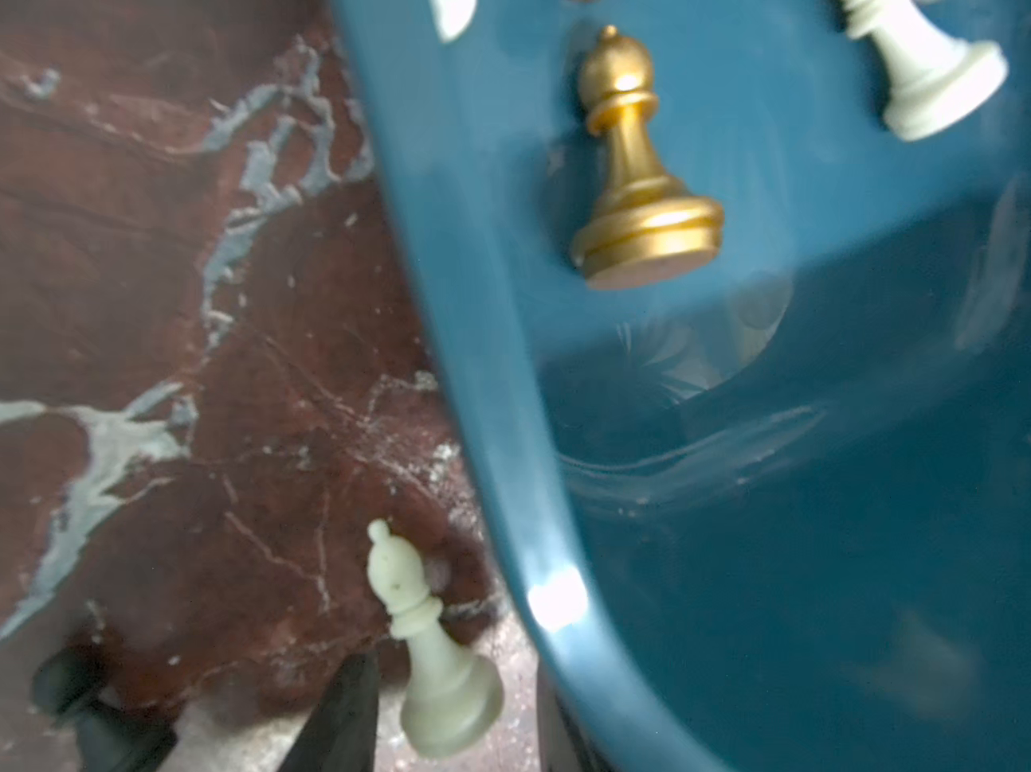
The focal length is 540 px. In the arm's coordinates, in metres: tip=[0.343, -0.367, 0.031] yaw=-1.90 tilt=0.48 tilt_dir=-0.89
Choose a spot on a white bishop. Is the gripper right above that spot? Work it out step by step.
White bishop: pixel (437, 642)
Where the gripper would land: (456, 672)
Error right in the image ≈ -0.003 m
Error up in the image ≈ 0.004 m
Image right, in the arm's axes = (cos(yaw), sin(yaw)) = (cos(-1.90), sin(-1.90)) = (-0.323, -0.946)
Image up, in the arm's axes = (-sin(yaw), cos(yaw)) = (0.946, -0.323)
Move = error right * image right + error up * image up = -0.003 * (-0.323, -0.946) + 0.004 * (0.946, -0.323) = (0.005, 0.002) m
Target = tip + move = (0.343, -0.367) + (0.005, 0.002) = (0.348, -0.365) m
Length of the move = sqrt(0.005^2 + 0.002^2) = 0.005 m
Lined up (within 0.02 m)? 0.005 < 0.02, so yes
